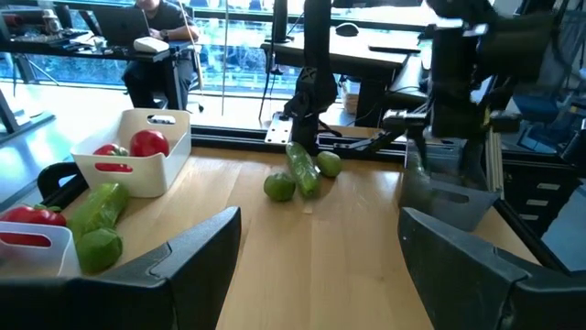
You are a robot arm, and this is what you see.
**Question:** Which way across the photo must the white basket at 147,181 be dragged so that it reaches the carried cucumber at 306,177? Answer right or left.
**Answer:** right

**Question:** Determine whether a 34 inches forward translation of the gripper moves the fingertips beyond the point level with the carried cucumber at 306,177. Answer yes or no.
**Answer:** Yes

